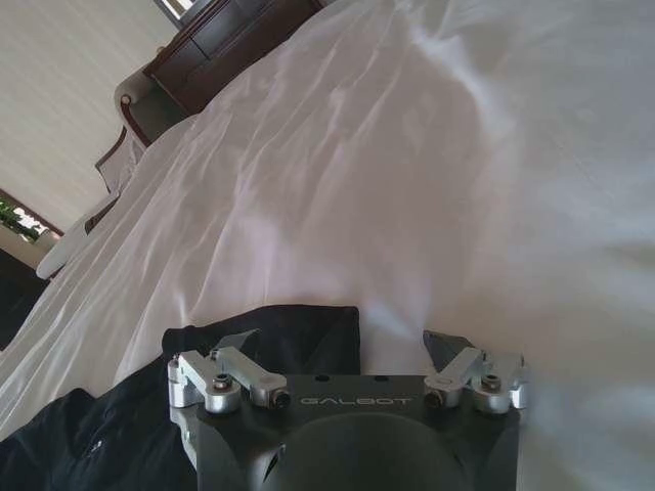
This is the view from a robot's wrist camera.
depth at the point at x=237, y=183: 0.52 meters
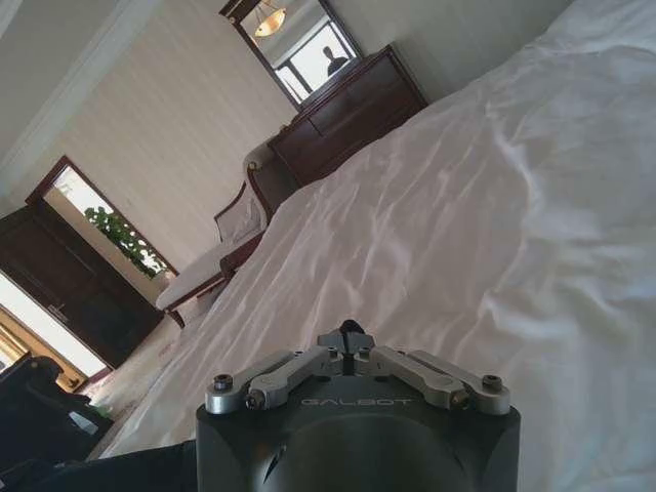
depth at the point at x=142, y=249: 5.33 meters
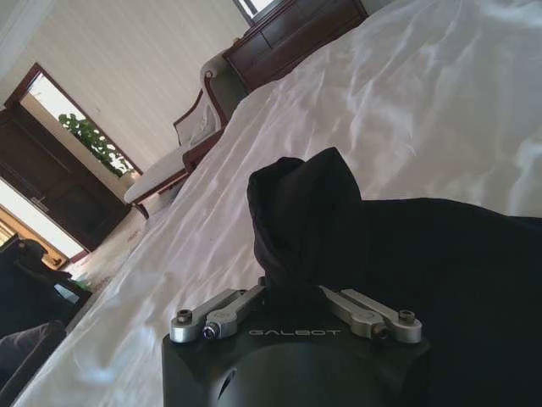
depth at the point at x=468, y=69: 0.46 meters
